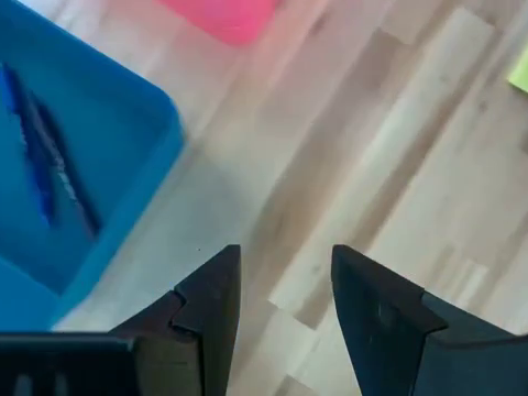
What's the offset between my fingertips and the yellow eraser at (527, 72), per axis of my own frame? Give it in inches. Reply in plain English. The three-part move needed to put the fingertips on the yellow eraser at (527, 72) is 7.9 in to the right, 2.2 in up and 7.9 in forward.
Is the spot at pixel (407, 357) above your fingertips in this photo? No.
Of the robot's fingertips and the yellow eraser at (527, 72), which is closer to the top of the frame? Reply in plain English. The yellow eraser at (527, 72) is nearer the top of the frame than the robot's fingertips.
